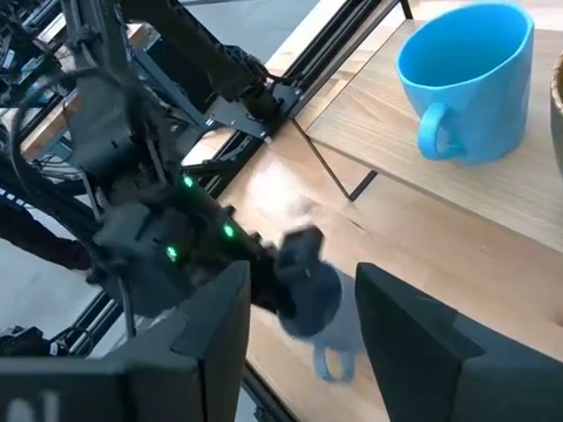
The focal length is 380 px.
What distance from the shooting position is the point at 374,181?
558 millimetres

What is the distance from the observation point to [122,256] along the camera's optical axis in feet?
0.851

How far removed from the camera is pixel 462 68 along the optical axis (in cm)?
31.9

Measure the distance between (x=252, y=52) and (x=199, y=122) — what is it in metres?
0.889

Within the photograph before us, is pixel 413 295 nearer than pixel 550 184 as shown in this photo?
Yes

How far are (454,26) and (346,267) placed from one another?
0.304m

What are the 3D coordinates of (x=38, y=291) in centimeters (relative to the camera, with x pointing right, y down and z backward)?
(-161.9, 53.4, -249.0)

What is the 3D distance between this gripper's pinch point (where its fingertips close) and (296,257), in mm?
219

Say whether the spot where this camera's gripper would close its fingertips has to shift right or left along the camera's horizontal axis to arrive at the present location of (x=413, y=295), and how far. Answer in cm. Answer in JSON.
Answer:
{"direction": "right", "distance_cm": 2.1}

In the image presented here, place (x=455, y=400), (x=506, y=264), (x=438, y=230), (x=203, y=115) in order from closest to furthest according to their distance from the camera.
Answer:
(x=455, y=400) → (x=506, y=264) → (x=438, y=230) → (x=203, y=115)

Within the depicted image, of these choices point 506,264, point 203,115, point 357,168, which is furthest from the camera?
point 203,115

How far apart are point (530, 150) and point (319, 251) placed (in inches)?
7.40

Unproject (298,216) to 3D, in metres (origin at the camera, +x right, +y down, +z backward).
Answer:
(0.026, 0.008, -0.597)

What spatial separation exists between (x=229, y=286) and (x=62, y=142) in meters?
1.960

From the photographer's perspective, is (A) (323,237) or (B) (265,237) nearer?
(A) (323,237)

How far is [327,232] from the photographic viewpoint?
55.1 cm

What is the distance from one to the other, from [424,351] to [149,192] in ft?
0.837

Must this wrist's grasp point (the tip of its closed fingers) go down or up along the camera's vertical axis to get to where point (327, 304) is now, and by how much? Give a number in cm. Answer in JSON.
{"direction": "down", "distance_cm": 7.2}

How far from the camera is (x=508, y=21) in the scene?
0.881ft

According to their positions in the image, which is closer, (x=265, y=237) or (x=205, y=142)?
(x=265, y=237)

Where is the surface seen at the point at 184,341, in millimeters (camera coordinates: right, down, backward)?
(-16, 21, -62)

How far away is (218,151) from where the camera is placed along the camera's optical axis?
2.523ft

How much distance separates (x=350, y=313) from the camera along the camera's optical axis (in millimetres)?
390

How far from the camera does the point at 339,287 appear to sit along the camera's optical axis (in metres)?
0.383

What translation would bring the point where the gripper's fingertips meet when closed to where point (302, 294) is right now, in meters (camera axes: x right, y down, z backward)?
(0.012, 0.062, -0.260)

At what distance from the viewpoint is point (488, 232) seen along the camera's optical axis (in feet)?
1.430

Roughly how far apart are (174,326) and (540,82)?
1.264ft
